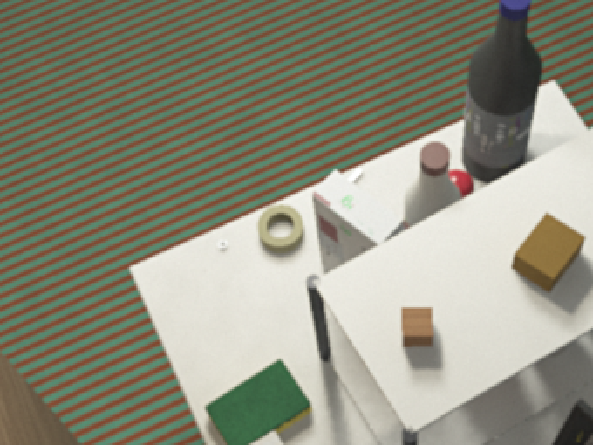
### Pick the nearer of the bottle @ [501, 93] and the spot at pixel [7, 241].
The bottle @ [501, 93]

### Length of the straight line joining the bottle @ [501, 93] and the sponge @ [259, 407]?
Around 0.42 m

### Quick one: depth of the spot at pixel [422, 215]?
Around 1.18 m

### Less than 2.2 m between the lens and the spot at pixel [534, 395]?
Yes

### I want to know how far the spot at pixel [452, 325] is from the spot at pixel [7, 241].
Around 1.52 m

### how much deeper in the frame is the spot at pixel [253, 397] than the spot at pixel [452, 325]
Around 0.17 m

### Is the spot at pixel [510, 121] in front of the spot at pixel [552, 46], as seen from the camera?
Yes

